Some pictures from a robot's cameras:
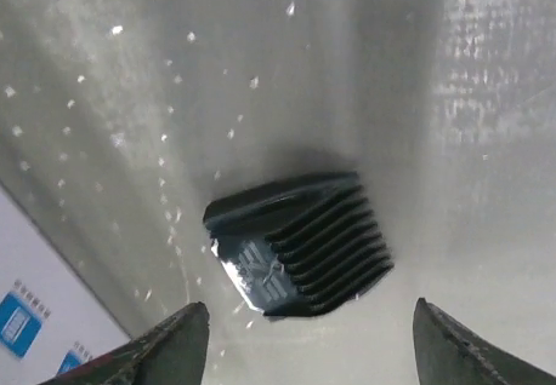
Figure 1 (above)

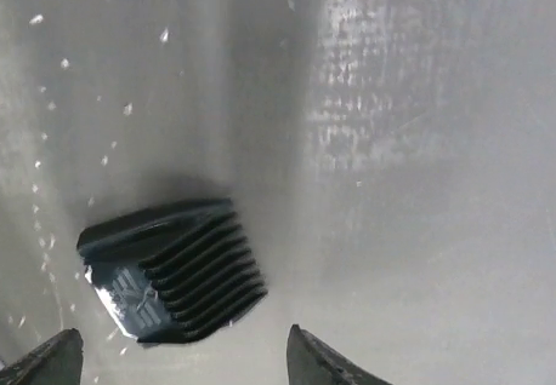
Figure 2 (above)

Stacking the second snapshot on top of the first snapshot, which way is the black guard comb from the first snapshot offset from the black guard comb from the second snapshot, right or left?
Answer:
Right.
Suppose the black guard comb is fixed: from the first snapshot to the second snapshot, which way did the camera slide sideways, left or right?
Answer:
Right.
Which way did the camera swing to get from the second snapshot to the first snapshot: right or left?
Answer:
Left.
